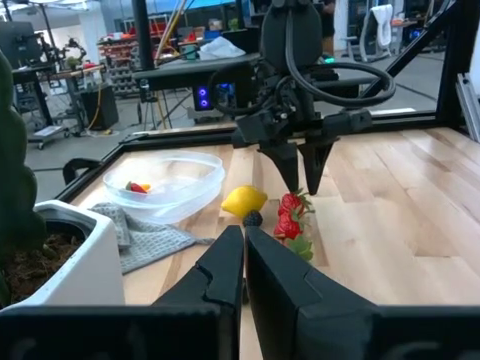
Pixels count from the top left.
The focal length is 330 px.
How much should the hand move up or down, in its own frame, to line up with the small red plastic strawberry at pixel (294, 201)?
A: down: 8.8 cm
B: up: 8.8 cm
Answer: A
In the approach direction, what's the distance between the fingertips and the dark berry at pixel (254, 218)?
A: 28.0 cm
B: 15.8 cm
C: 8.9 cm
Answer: A
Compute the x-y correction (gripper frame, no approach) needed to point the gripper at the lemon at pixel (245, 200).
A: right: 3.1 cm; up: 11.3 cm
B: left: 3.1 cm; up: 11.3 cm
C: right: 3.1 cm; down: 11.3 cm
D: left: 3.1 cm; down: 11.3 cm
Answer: C
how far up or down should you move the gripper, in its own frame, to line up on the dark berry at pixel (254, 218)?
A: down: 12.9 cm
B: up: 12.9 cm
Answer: A
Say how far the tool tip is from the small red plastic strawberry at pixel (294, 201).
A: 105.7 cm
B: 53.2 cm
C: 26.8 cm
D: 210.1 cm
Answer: C
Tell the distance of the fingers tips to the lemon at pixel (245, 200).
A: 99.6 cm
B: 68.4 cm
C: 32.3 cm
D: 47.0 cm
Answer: C
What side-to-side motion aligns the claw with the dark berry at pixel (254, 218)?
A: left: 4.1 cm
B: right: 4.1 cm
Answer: B
